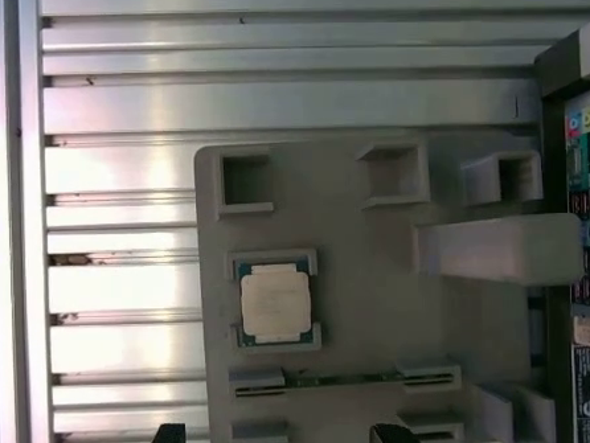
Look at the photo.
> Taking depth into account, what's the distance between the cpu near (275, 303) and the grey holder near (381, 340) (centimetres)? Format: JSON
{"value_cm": 7.8}
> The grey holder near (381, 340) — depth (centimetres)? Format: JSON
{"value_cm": 35.0}
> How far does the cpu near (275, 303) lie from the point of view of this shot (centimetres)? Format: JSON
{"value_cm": 32.8}
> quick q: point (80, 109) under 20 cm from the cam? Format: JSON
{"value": false}
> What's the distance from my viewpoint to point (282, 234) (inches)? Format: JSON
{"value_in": 13.6}
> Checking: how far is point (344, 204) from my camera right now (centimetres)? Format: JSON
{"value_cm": 35.1}
